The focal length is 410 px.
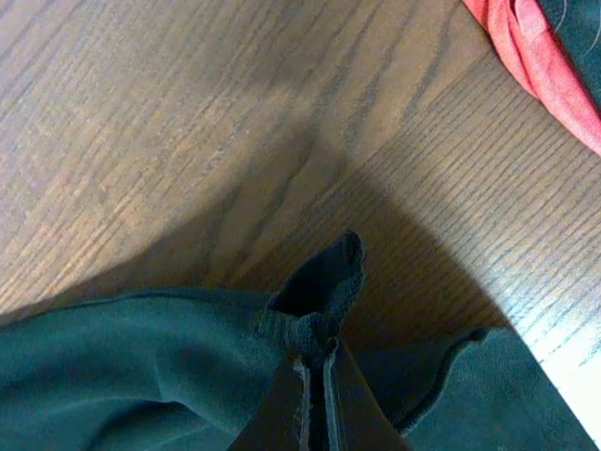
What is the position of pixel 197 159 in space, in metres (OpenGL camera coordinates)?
(-0.063, 0.040, -0.249)

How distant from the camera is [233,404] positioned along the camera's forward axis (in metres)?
0.208

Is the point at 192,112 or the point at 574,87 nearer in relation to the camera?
the point at 574,87

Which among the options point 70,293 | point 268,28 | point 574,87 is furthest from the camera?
point 70,293

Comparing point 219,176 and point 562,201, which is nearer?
point 562,201

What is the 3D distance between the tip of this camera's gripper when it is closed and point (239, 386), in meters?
0.127

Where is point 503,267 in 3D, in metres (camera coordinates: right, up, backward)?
(0.108, -0.022, -0.212)

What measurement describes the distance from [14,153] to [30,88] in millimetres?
46

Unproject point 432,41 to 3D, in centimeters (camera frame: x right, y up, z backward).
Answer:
(6.9, 9.6, -20.9)

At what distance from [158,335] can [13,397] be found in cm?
12.1

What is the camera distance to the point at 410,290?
8.86 inches

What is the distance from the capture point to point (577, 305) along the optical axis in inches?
8.06

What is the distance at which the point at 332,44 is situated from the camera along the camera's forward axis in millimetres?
222

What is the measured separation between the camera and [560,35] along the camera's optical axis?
0.587 ft

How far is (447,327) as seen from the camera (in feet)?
0.729

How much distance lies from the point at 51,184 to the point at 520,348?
0.306 metres

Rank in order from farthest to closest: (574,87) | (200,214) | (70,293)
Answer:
(70,293) > (200,214) > (574,87)

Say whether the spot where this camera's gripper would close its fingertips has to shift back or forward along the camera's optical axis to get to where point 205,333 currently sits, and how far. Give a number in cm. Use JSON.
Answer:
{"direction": "forward", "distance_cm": 12.5}

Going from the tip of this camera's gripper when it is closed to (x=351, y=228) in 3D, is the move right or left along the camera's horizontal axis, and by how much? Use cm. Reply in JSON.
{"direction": "right", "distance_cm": 2.6}

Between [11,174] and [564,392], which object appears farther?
[11,174]

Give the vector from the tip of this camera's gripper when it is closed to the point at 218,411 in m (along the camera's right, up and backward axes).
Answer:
(-0.045, -0.062, -0.116)

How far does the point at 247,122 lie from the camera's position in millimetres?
239

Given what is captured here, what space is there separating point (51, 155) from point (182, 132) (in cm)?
9.7

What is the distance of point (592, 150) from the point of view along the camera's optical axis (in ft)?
0.642

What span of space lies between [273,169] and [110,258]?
0.127 m

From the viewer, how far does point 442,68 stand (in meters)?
0.209

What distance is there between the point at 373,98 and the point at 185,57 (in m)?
0.115
